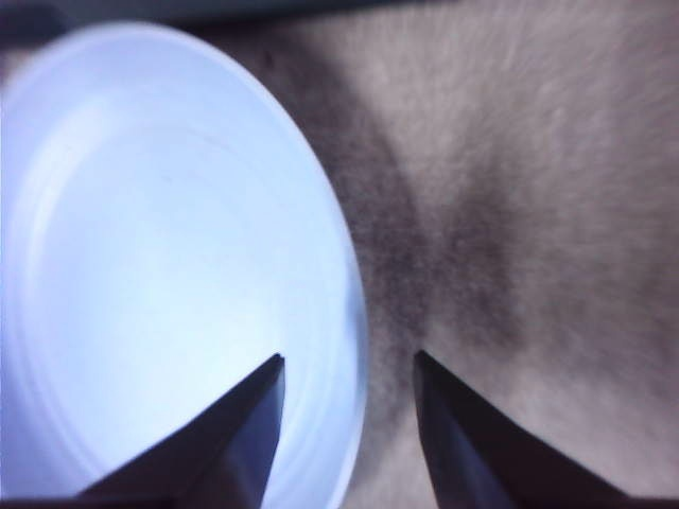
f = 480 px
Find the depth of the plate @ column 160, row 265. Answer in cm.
18.6 centimetres.
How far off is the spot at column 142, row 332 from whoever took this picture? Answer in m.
0.191 metres.
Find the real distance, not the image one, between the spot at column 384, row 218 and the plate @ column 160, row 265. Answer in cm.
9.3 centimetres.
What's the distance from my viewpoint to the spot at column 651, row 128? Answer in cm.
11.7 centimetres.
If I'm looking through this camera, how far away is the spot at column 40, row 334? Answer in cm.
21.3 centimetres.
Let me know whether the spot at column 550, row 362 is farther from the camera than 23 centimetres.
Nope.
